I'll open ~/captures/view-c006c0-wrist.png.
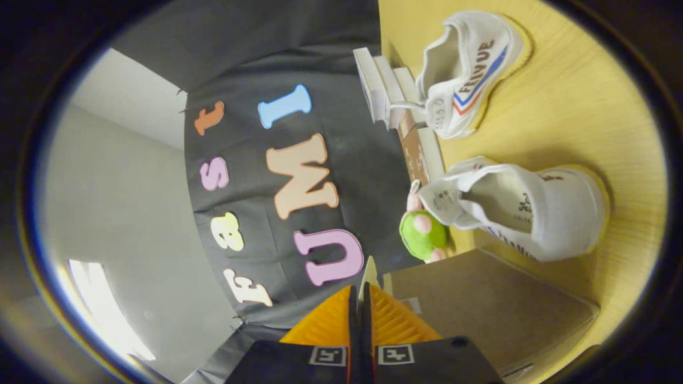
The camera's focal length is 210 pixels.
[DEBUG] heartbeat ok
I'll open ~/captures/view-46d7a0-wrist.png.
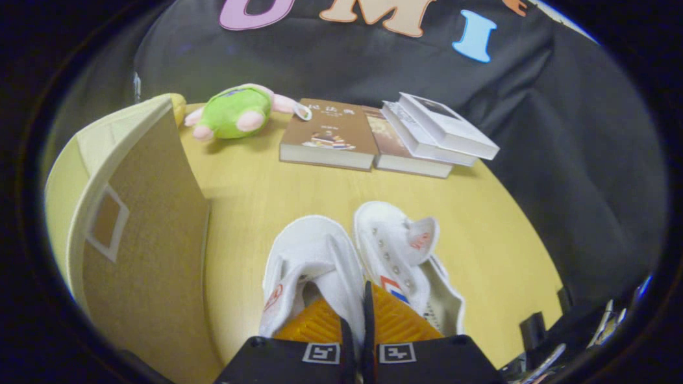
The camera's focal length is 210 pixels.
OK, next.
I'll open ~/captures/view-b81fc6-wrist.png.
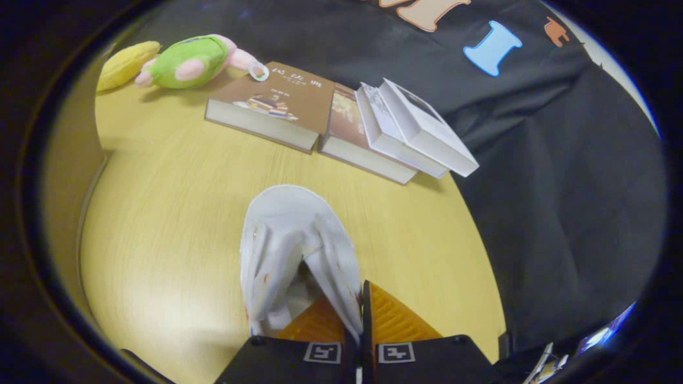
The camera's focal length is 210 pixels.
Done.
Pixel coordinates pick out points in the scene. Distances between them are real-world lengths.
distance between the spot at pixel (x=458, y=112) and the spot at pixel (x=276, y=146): 70.5 cm
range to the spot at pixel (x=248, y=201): 20.0 cm
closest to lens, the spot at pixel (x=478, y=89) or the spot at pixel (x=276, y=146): The spot at pixel (x=276, y=146)
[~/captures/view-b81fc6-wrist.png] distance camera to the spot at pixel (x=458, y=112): 65.8 cm
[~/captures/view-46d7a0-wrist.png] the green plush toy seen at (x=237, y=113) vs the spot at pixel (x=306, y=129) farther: The spot at pixel (x=306, y=129)
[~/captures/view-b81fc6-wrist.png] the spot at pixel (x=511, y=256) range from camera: 59.8 cm
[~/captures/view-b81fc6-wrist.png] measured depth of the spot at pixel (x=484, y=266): 30.5 cm
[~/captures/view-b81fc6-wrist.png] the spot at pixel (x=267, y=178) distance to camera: 22.7 cm
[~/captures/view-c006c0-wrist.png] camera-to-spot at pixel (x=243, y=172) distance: 102.2 cm
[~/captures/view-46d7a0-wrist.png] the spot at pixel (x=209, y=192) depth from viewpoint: 27.8 cm
